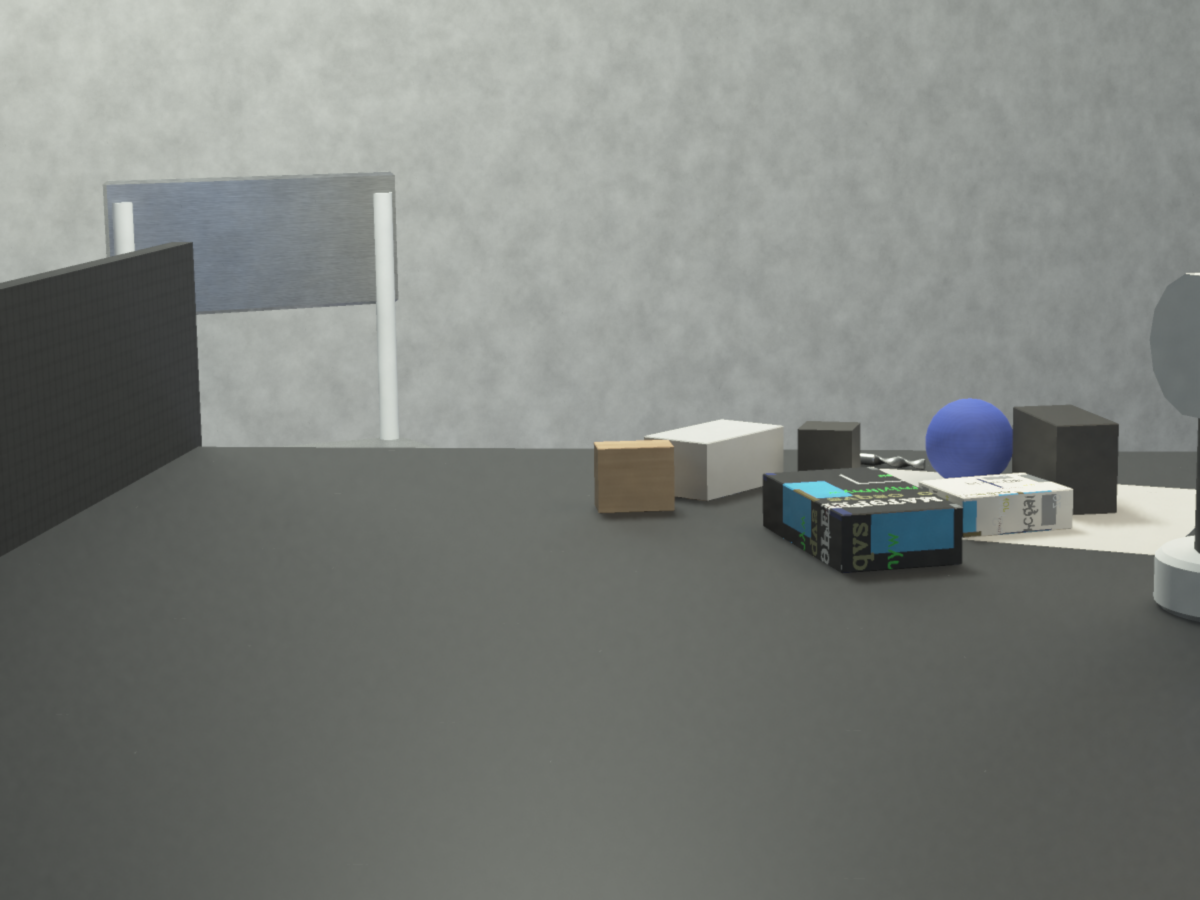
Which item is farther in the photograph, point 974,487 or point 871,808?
point 974,487

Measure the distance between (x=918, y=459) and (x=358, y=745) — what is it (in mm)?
892

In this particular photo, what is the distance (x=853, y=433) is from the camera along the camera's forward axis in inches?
69.01

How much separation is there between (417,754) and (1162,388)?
536mm

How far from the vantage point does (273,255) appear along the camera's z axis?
309.3cm

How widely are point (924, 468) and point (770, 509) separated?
285mm

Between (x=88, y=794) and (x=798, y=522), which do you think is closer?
(x=88, y=794)

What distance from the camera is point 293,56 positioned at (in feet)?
13.056

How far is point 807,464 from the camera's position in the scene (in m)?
1.760

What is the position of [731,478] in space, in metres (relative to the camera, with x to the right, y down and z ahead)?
(0.104, 0.023, 1.719)

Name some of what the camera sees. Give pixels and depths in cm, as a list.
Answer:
- box [1069,453]: 161.2 cm
- ball [969,440]: 170.3 cm

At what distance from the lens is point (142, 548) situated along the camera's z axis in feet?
5.100

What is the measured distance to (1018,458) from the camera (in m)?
1.695

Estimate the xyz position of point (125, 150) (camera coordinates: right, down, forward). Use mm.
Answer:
(-843, -532, 3868)

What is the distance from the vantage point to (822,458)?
175.6 centimetres

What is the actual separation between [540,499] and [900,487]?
320 mm

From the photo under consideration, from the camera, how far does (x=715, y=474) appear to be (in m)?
1.702
